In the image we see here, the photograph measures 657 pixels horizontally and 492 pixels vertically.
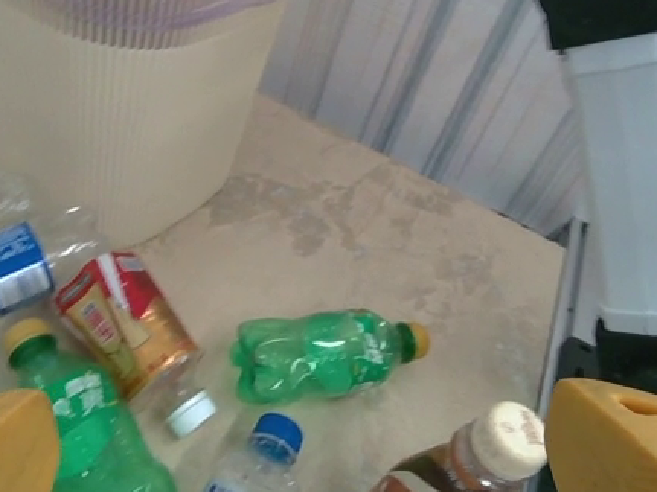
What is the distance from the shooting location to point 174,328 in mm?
398

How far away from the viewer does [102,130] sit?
0.401m

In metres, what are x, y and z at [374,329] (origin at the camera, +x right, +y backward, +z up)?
(0.033, -0.447, -0.061)

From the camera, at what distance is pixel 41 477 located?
91mm

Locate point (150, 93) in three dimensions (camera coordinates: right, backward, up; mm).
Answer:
(-121, -390, 103)

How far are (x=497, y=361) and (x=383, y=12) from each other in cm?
41.7

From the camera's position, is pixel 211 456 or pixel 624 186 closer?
pixel 624 186

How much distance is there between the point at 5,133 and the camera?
0.429 meters

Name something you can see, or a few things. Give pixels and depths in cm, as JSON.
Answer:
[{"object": "red-labelled bottle", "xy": [122, 320], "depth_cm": 38.2}, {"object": "orange cap", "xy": [419, 341], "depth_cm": 48.2}, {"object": "cream cap", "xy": [509, 442], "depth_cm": 27.6}]

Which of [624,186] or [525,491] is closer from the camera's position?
[624,186]

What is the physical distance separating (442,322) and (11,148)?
0.392 meters

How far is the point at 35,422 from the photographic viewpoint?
0.088 metres

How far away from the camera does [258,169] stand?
627mm

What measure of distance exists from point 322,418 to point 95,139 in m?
0.259

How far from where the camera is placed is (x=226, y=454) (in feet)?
1.325

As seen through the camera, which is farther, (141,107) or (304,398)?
(304,398)

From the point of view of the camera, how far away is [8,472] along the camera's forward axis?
3.18 inches

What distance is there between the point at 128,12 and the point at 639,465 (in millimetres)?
347
